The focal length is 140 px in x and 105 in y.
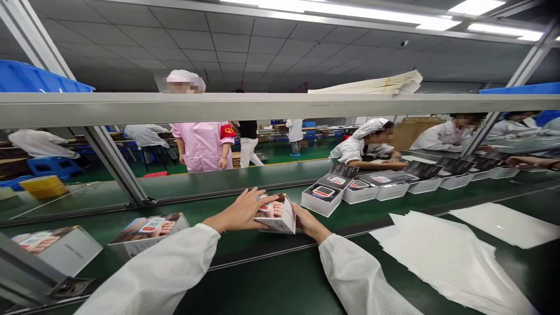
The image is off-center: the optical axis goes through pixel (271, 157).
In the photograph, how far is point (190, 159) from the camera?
1.21 metres

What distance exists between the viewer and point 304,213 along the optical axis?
0.40 m

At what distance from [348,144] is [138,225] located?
1277mm

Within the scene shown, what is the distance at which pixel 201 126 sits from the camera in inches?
41.89

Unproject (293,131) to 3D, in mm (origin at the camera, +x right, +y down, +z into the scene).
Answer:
(513, -804, 3162)

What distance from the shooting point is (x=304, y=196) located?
0.54 m

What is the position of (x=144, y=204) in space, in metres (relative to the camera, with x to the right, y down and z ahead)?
(-0.568, 0.279, 0.619)

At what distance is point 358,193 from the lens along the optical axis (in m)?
0.58

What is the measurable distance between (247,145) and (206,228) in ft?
6.02

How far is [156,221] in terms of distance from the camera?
0.37 metres

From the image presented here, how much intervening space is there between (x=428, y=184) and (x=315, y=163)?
721mm

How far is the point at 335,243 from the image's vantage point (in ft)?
1.07

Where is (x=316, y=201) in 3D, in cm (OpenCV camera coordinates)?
(17.0, 21.4, 51.2)

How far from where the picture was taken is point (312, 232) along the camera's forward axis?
0.38 m

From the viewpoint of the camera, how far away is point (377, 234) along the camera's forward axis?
1.400 feet
